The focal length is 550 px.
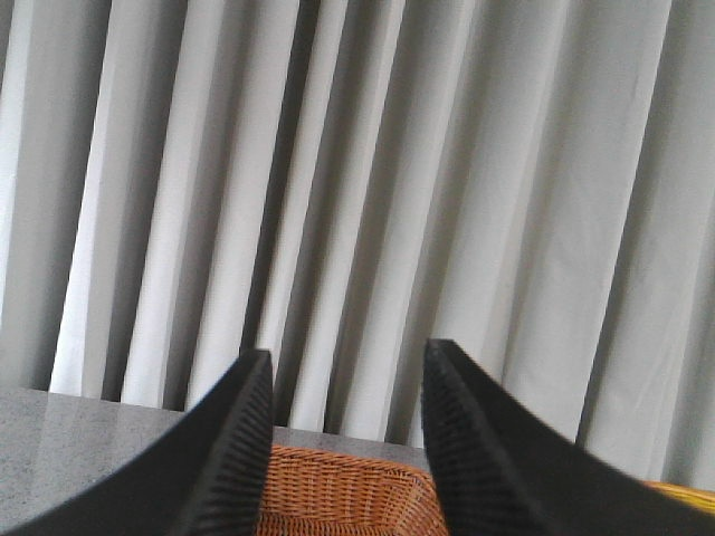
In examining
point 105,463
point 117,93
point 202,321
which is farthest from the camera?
point 202,321

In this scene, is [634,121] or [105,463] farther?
[634,121]

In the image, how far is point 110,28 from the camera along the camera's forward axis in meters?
0.716

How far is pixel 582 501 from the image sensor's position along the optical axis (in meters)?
0.064

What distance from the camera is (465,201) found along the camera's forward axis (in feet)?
2.650

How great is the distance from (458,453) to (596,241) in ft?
2.469

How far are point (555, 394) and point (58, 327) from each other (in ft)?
2.379

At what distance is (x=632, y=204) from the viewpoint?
773mm

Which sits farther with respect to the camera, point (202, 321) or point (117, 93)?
point (202, 321)

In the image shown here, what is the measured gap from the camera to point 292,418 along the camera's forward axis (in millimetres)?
806

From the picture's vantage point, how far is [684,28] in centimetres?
73.9

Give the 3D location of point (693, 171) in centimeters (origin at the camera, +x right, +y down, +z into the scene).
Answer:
(45.5, -9.8, 75.1)

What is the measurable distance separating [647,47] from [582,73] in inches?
3.27

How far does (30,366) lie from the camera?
2.496ft

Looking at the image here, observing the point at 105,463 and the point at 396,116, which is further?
the point at 396,116

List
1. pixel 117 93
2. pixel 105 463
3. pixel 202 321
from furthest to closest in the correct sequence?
pixel 202 321 > pixel 117 93 > pixel 105 463

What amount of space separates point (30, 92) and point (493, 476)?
799mm

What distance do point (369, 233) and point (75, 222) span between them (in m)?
0.416

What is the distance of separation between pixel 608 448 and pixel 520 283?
27.7 centimetres

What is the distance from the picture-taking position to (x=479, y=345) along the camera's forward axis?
807 millimetres

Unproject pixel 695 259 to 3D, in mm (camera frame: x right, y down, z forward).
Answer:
(469, 23, 769)

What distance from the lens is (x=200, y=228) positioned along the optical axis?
774 millimetres

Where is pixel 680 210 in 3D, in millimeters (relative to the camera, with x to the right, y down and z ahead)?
(444, -45, 760)
